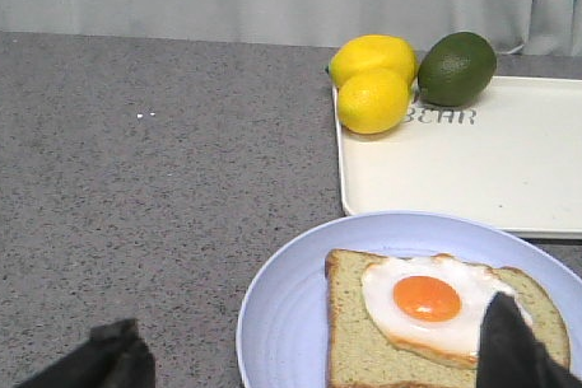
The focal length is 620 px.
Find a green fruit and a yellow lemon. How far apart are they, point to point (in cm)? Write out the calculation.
Green fruit: pixel (457, 68), depth ≈ 59.3 cm
Yellow lemon: pixel (369, 51), depth ≈ 59.0 cm
Gap in the image plane ≈ 8.5 cm
Depth gap = 59.3 - 59.0 = 0.3 cm
Distance = √(gap in the image plane² + depth gap²) = √(8.5² + 0.3²) = 8.5 cm
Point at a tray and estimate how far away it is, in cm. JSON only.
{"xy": [550, 159], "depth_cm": 56.4}
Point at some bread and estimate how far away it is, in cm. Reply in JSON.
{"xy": [372, 375], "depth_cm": 34.1}
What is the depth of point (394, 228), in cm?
44.2
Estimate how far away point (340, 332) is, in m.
0.364
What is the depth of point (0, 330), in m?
0.378
